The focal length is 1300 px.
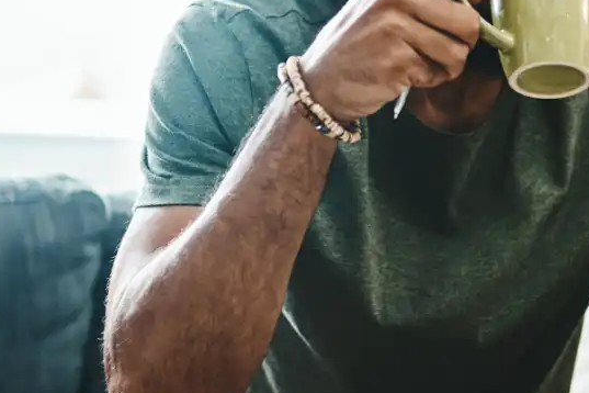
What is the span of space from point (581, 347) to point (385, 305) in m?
0.87

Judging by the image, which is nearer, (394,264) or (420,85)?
(420,85)

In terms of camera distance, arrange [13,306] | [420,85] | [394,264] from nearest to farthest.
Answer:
[420,85]
[394,264]
[13,306]

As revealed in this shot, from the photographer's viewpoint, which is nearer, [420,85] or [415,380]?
[420,85]

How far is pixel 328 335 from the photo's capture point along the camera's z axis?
4.24 ft

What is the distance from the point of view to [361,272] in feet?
4.18

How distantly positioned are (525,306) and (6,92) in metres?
1.95

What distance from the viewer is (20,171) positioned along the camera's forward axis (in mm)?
2915

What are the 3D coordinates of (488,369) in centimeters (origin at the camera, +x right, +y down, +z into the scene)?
(19, 17, 130)

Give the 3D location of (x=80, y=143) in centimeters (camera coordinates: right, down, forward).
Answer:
(-50, -12, 299)

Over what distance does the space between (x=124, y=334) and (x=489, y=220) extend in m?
0.39

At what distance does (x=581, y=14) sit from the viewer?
99 centimetres

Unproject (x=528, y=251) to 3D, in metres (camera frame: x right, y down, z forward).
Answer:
(0.23, 0.05, 1.29)

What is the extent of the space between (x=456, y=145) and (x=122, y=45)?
181 cm

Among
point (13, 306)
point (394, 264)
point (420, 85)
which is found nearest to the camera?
point (420, 85)

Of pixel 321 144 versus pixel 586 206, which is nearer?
pixel 321 144

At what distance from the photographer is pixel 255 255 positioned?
109 centimetres

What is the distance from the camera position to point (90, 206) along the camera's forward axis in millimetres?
1862

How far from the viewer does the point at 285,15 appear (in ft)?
4.47

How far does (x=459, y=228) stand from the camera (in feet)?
4.24

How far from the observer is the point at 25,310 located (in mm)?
1748

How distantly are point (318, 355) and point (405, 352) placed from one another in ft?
0.28

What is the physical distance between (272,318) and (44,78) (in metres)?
2.02
